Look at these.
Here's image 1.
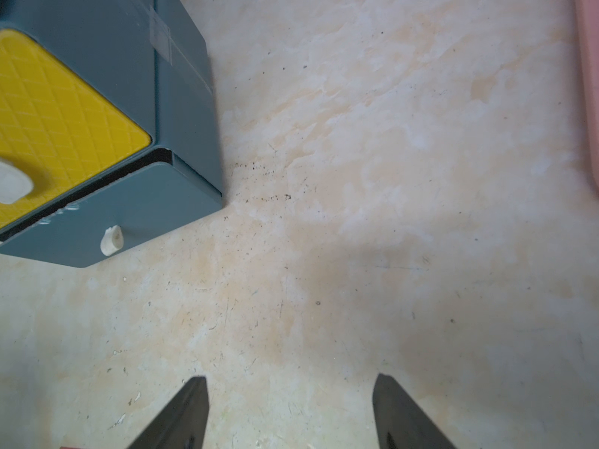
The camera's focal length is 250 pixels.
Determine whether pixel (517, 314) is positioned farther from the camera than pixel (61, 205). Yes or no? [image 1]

No.

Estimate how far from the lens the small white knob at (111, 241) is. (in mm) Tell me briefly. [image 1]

Estimated at 200 millimeters.

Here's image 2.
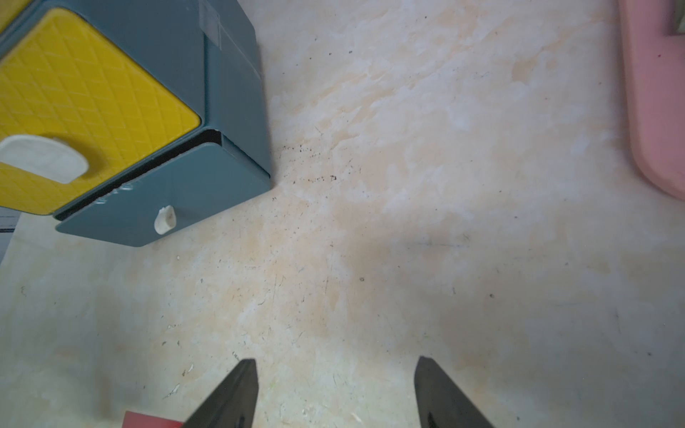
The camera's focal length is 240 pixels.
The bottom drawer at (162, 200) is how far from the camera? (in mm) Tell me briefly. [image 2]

Roughly 205 millimeters from the viewpoint.

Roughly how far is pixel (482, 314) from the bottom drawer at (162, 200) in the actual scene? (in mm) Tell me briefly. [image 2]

Around 253 millimeters, point to point.

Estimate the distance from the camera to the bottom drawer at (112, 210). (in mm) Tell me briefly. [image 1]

Maybe 191 millimeters.

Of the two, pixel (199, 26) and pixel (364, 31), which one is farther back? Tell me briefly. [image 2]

Pixel (364, 31) is further away.

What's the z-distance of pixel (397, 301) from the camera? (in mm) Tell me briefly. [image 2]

Roughly 159 millimeters from the viewpoint.

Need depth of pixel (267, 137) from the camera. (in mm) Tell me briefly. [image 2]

I'd estimate 235 millimeters.

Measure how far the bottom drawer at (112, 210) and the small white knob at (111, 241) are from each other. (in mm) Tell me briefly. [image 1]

26 millimeters or so.

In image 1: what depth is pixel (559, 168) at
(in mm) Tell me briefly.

Roughly 151 millimeters.

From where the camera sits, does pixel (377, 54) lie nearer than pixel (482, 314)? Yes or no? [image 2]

No.

